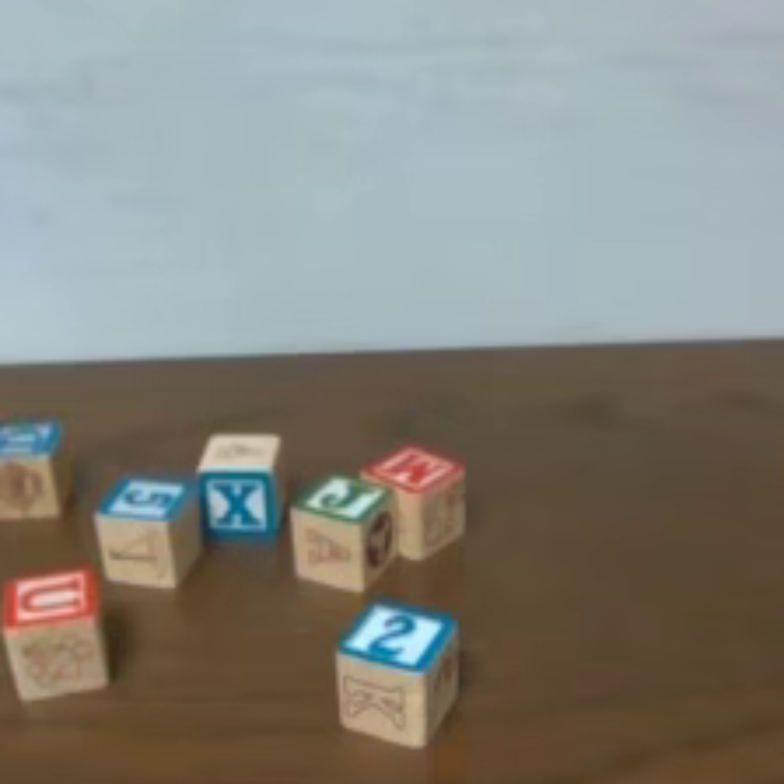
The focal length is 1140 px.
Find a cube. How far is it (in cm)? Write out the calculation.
Location: (397, 652)
Edges: (382, 736), (413, 610)
Size in the image = √((413 − 382)² + (736 − 610)²) = 130 px
True size ≈ 4.0 cm
Distance from the camera = focal length × true size ÷ size in the image = 1140 × 4.0 ÷ 130 = 35.1 cm
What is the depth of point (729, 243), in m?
0.588
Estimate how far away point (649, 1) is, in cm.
52.9
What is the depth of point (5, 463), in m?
0.468
